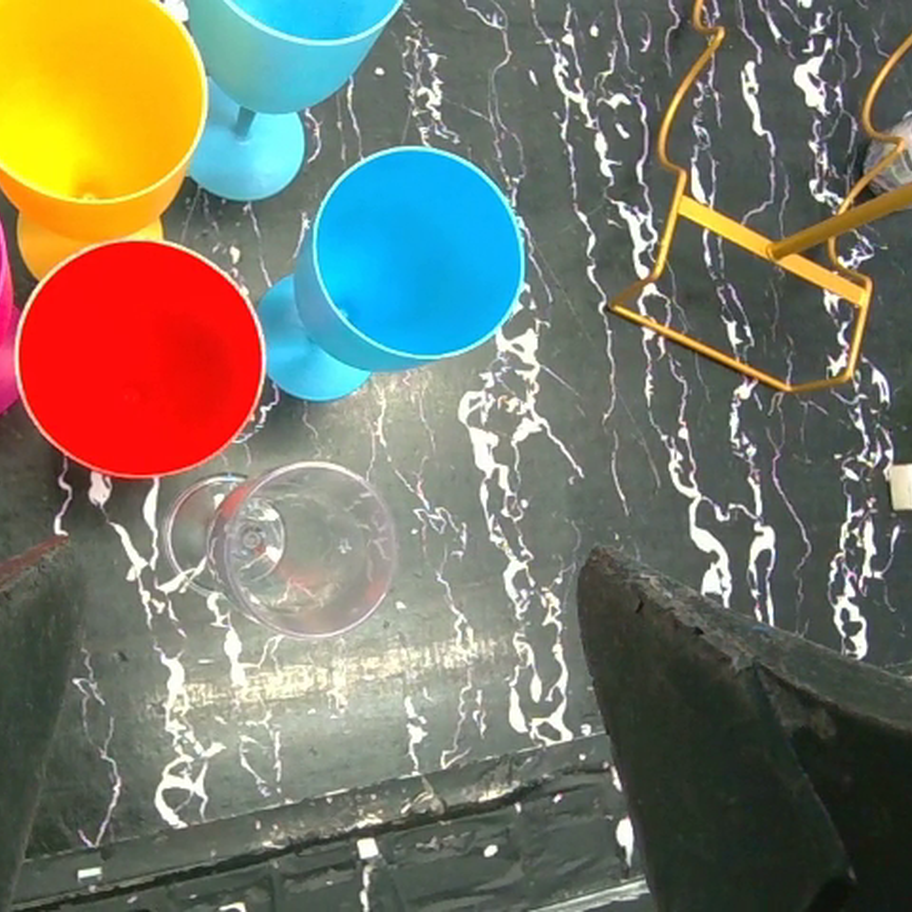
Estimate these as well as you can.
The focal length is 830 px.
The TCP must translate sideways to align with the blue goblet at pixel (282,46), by 2.0 centimeters left.
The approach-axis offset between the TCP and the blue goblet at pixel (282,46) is 23.4 centimeters.
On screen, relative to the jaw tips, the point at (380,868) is lower.
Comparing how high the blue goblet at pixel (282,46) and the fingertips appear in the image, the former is higher.
